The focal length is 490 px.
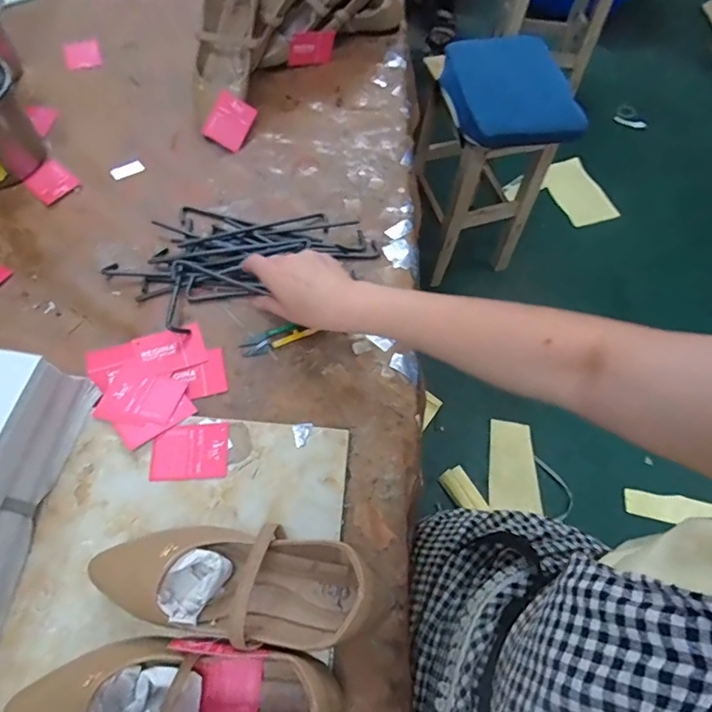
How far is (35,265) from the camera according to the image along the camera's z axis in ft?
2.026

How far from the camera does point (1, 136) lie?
0.653m

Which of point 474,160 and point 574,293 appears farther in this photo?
point 574,293

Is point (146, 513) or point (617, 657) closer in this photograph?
point (617, 657)

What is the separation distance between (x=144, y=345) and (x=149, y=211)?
222 mm

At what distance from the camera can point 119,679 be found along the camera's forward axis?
36.9 cm

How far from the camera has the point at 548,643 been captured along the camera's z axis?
0.908 feet

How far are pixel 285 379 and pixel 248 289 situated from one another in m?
0.121

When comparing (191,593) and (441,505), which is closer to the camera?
(191,593)

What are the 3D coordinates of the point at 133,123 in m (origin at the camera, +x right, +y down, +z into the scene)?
(-0.340, -0.355, 0.751)

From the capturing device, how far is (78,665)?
37.9 cm

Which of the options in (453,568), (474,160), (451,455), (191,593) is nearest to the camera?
(191,593)

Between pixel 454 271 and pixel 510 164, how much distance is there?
0.340m

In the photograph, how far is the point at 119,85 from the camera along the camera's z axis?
2.586 ft

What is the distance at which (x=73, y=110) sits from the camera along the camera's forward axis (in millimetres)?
747

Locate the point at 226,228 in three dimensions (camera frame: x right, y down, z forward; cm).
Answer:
(-17.1, -16.8, 65.0)

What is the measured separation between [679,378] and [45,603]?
1.690 feet

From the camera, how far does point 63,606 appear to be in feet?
1.353

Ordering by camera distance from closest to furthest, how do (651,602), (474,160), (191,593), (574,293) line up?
1. (651,602)
2. (191,593)
3. (474,160)
4. (574,293)

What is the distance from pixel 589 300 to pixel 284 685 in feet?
5.762

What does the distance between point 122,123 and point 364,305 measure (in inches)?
21.84

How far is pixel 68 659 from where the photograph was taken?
389 millimetres

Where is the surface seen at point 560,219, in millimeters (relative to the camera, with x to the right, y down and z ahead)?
(708, -474, 1729)
